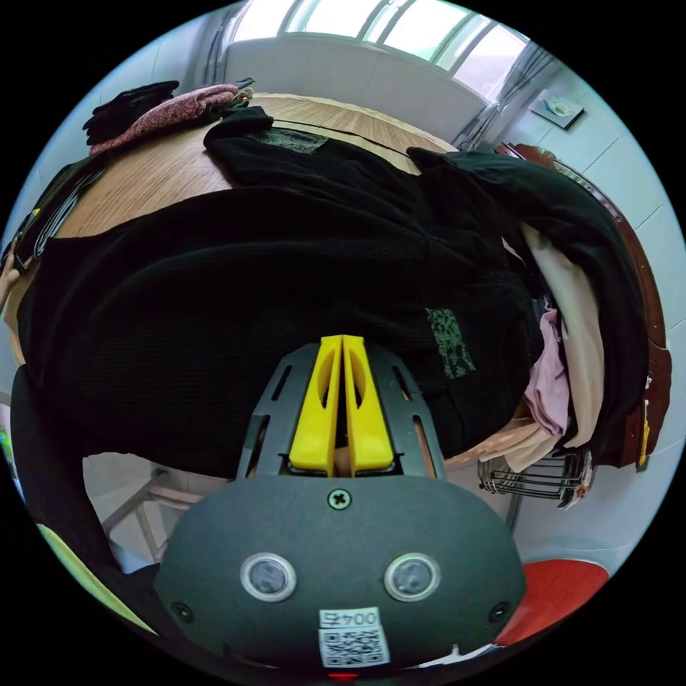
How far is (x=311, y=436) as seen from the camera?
67 millimetres

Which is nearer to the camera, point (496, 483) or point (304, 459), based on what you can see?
point (304, 459)

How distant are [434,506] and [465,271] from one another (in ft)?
1.075

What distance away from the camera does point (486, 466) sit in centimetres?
89.1

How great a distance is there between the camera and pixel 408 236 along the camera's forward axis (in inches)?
8.89

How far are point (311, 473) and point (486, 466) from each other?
134.8 cm

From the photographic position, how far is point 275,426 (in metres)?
0.070

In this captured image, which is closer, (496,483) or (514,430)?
(514,430)

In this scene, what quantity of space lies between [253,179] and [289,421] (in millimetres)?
348

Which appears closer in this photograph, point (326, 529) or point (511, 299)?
point (326, 529)

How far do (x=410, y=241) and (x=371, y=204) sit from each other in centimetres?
8.3

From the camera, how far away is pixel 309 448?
0.063m

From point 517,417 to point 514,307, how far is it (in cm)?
19.6

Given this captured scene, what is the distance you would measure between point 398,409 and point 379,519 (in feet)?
0.144

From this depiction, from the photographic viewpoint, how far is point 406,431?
0.069m

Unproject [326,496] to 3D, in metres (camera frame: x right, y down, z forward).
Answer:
(-0.005, 0.039, 0.045)

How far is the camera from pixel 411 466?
0.058 meters

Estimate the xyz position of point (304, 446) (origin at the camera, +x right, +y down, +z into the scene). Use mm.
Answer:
(-14, 33, 64)

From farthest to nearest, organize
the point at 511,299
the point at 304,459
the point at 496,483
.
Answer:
the point at 496,483 → the point at 511,299 → the point at 304,459

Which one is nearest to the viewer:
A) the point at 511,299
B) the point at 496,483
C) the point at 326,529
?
the point at 326,529

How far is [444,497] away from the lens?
4.3 centimetres

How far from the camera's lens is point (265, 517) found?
39 millimetres

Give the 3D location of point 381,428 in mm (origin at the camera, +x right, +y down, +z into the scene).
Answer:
(13, 29, 70)
